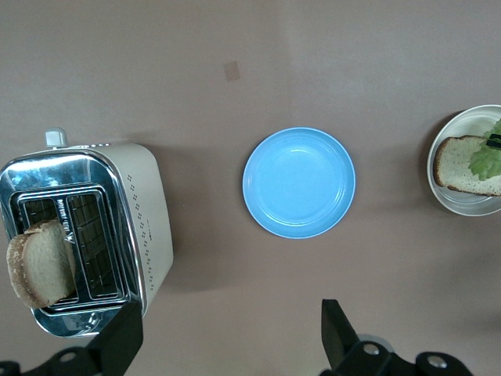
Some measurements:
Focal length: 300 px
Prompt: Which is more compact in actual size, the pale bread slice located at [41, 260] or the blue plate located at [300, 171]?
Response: the pale bread slice

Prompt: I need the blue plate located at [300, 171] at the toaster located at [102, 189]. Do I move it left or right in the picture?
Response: left

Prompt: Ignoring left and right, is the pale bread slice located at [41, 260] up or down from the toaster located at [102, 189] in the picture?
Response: down

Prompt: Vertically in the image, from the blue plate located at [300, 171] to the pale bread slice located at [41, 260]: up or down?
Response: down

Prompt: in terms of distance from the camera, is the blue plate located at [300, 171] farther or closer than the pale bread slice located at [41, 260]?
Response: farther

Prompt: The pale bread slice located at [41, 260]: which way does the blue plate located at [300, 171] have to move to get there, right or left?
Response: left

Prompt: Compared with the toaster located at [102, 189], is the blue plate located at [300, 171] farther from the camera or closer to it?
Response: farther

